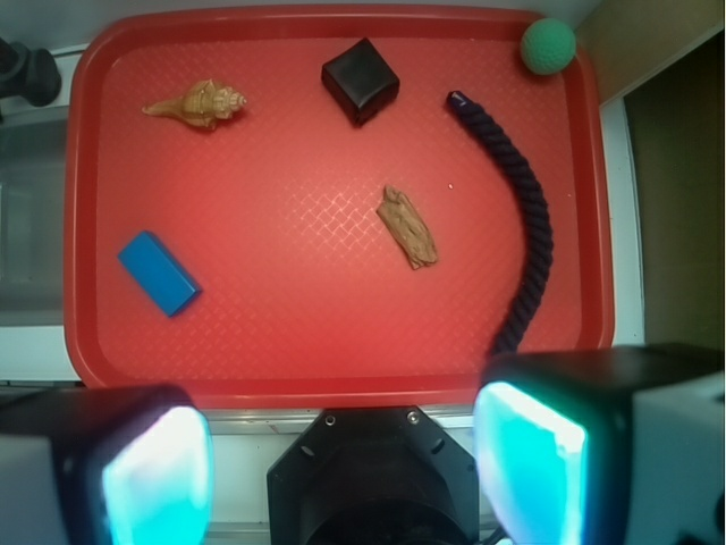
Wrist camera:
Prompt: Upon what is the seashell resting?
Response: On the red tray.

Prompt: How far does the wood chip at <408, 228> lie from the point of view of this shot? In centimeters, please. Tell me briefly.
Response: 26.8 centimeters.

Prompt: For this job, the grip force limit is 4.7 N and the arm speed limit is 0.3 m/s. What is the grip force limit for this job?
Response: The grip force limit for this job is 4.7 N.

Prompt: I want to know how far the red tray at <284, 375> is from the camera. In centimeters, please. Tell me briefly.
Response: Approximately 27.7 centimeters.

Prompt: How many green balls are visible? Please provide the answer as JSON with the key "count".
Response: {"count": 1}

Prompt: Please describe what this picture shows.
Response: The picture shows a red tray, seen from above, holding a seashell, a black block, a green ball, a dark twisted rope, a blue block and a piece of brown wood, with parts of a gripper visible at the bottom.

